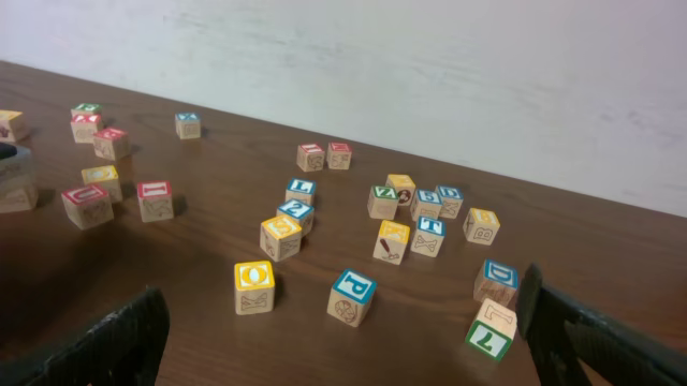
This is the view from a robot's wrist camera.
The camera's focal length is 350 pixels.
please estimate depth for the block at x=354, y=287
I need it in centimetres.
approx. 28.3 centimetres
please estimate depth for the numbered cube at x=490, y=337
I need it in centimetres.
approx. 28.2 centimetres
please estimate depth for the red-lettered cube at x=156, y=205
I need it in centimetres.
approx. 35.1 centimetres
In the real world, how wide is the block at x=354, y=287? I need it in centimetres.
approx. 3.3 centimetres
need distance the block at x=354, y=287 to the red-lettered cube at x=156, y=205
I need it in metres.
approx. 0.219 metres
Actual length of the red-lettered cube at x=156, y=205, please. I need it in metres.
approx. 0.041 metres
